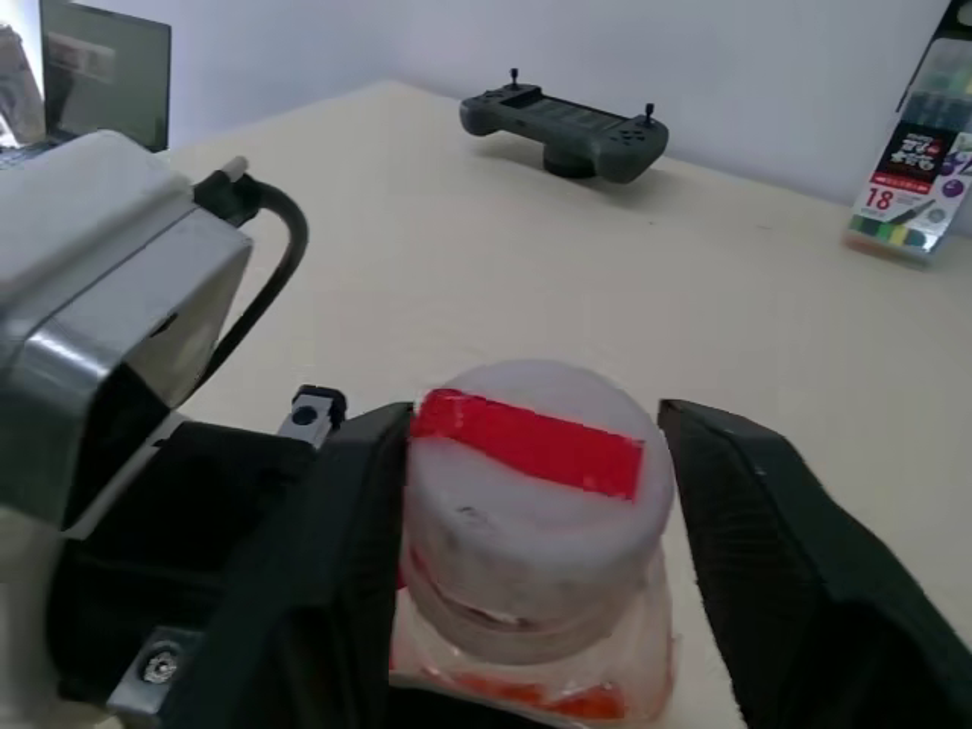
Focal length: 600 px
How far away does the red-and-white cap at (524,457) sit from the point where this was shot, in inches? 3.4 inches.
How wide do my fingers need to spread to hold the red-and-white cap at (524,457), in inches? 1.4 inches.
